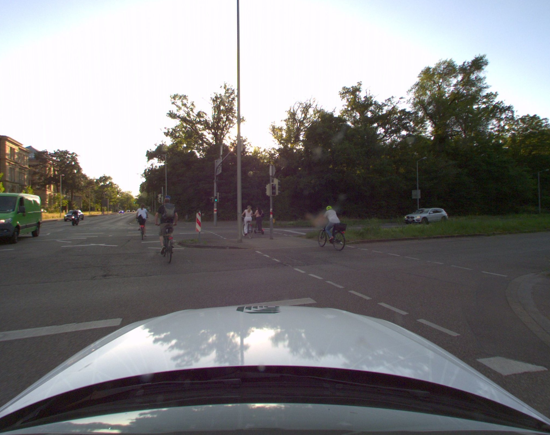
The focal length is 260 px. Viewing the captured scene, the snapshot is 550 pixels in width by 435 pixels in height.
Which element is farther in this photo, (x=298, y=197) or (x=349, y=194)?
(x=298, y=197)

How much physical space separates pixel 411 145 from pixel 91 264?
39.3 m

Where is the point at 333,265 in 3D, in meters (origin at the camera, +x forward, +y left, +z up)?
(7.40, -1.55, -1.27)

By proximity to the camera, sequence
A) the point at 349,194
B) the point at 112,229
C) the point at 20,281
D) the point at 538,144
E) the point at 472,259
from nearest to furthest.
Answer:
the point at 20,281 < the point at 472,259 < the point at 112,229 < the point at 349,194 < the point at 538,144

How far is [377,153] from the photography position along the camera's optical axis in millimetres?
33097

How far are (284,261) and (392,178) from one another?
2777 cm

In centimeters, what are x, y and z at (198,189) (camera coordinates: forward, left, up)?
(3202, 963, 339)

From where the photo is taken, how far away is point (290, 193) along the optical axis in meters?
32.6

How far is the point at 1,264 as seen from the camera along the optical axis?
22.3 feet

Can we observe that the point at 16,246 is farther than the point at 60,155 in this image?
No

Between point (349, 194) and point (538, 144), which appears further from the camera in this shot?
point (538, 144)

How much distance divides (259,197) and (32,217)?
2157cm

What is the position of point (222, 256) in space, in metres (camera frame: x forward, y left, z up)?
(8.46, 1.74, -1.22)

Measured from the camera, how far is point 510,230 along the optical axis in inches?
713

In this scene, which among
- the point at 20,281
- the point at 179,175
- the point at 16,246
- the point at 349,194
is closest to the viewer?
the point at 20,281

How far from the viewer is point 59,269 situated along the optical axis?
6.37 metres

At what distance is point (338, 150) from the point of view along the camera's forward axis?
91.7ft

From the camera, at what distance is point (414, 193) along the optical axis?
1303 inches

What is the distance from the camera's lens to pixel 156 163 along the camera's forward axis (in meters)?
40.8

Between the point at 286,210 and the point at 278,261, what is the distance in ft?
78.0

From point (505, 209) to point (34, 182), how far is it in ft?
348

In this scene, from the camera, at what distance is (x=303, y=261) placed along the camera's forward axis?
26.0ft

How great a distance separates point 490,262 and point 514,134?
223ft
